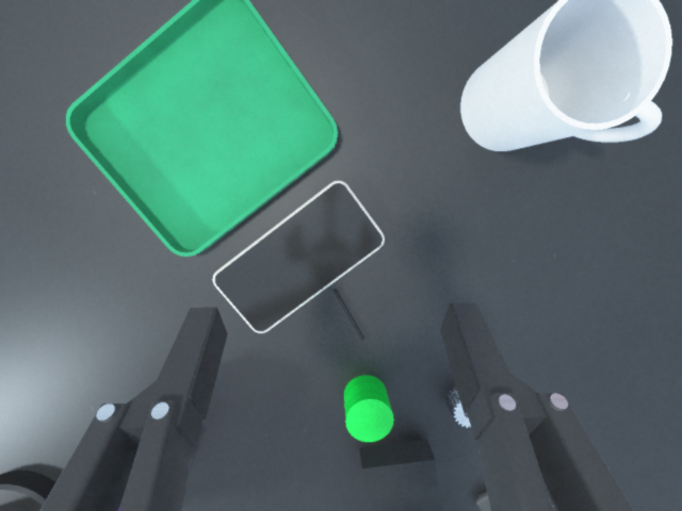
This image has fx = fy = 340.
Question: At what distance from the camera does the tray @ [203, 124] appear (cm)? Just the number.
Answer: 28.5

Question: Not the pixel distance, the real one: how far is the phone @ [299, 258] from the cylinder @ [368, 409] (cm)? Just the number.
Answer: 14.5

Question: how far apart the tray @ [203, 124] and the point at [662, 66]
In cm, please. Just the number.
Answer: 31.0

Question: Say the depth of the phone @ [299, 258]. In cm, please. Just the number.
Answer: 30.3

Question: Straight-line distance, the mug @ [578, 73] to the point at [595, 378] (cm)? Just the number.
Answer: 28.6

